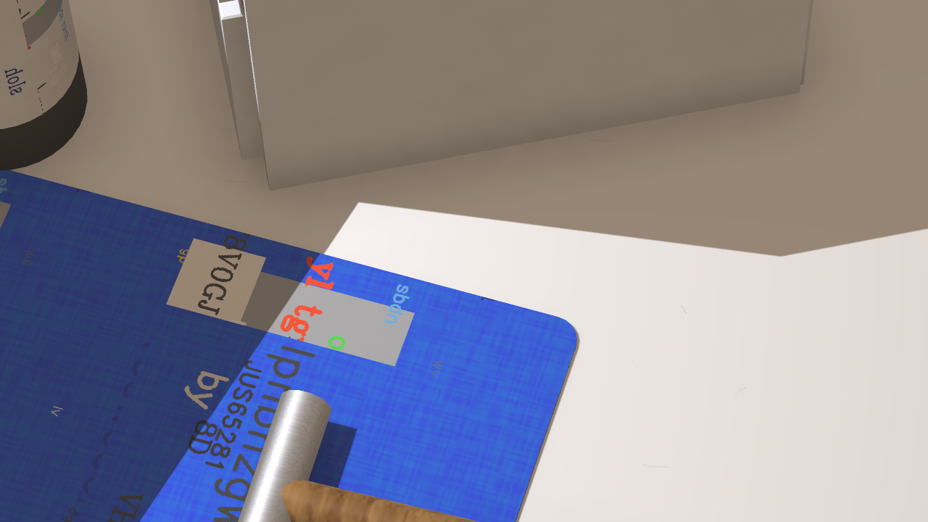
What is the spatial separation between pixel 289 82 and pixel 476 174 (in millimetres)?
135

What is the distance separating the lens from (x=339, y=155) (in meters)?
1.801

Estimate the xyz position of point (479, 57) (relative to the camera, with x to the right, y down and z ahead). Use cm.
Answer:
(0.8, -10.3, 175.0)

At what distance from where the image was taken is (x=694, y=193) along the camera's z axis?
5.941ft

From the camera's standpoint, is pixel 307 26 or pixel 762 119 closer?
pixel 307 26

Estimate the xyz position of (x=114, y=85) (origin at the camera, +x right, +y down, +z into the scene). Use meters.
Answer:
(-0.188, -0.094, 1.852)

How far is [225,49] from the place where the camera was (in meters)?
1.726

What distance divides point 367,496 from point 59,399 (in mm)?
173

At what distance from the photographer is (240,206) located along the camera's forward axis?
181.2 cm

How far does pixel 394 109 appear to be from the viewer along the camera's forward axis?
177.5 centimetres

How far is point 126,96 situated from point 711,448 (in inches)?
14.72

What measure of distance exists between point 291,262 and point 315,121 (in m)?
0.077

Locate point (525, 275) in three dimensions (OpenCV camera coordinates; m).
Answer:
(0.032, 0.008, 1.787)

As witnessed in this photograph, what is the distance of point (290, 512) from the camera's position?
5.561ft

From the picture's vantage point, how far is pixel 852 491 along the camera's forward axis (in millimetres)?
1720

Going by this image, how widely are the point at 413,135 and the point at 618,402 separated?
0.180 meters

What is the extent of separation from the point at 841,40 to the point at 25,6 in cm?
44.5

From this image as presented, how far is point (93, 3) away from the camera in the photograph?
1880 millimetres

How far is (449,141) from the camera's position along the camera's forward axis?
181.1 cm
